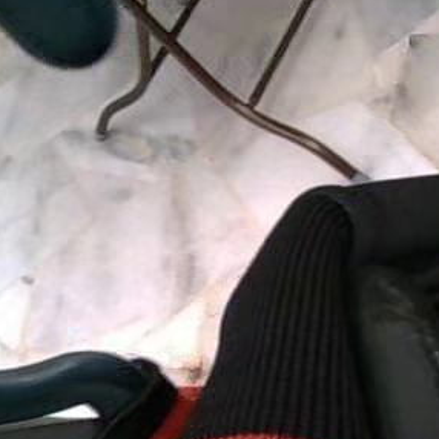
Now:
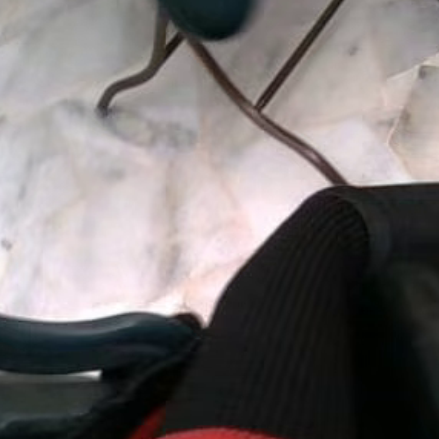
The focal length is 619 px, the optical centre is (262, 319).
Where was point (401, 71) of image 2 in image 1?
[391, 45]
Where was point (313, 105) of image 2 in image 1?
[307, 94]
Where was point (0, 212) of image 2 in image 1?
[18, 249]
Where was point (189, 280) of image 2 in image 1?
[208, 286]
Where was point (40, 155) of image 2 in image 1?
[48, 188]
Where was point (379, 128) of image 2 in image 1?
[377, 105]
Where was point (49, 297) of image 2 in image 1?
[74, 325]
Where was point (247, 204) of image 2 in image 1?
[255, 203]
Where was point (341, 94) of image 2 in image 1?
[333, 78]
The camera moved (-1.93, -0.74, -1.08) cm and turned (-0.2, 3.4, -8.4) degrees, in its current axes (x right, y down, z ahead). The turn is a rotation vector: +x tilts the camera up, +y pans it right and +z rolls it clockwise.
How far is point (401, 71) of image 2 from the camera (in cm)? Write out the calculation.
In image 1: (391, 45)
Lens distortion: small
Without the rotation = (391, 45) rotated by (0.2, -3.4, 8.4) degrees = (392, 65)
Shift in x = 392 - 401 = -9 px, too small to triangulate
Estimated depth ≈ 110.3 cm
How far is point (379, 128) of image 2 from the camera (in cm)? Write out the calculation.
In image 1: (377, 105)
Lens distortion: small
Without the rotation = (377, 105) rotated by (0.2, -3.4, 8.4) degrees = (369, 121)
Shift in x = 369 - 379 = -10 px
Pixels from centre = 369 - 262 = 107 px
Depth = (focal length · move right - pixels from centre · move ahead) / shift = (619 · (-1.93) - 107 · (-1.08)) / (-10) = (-1194.67 - (-115.56)) / (-10) = -1079.11 / (-10) = 107.9 cm
